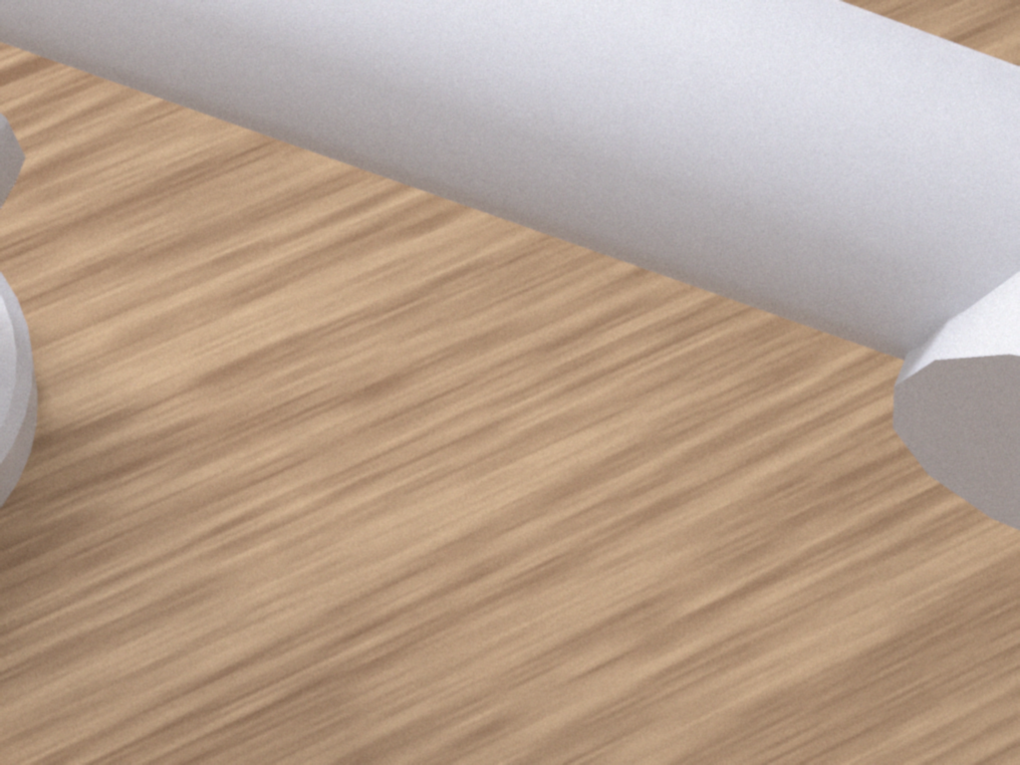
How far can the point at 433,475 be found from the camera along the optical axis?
776mm

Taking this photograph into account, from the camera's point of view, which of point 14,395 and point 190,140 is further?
point 190,140

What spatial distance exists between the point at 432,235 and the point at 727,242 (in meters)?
0.31

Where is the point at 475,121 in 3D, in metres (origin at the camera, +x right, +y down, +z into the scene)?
(-0.006, -0.046, 0.486)

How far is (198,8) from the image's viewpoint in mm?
479

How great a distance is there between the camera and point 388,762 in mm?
744

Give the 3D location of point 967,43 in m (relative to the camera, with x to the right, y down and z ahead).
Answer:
(0.140, -0.104, 0.848)

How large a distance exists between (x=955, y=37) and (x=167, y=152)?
0.24 meters

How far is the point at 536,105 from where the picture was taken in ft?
1.59

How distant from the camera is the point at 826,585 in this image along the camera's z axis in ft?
2.55

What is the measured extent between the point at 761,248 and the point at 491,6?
0.07 meters

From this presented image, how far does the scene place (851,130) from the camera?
1.605 ft

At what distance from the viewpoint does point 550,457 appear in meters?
0.78

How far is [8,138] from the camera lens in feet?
2.17

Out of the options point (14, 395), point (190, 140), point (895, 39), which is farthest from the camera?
point (190, 140)

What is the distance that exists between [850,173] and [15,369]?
0.32 metres

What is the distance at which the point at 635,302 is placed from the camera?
2.635 feet

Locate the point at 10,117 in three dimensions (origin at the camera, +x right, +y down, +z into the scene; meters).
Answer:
(-0.145, -0.077, 0.804)

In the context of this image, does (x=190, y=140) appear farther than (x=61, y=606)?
Yes

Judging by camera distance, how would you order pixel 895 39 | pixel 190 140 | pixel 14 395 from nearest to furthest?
pixel 895 39, pixel 14 395, pixel 190 140

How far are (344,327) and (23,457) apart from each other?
99 millimetres

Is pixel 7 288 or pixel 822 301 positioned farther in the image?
pixel 7 288

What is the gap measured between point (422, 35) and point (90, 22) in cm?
5.8
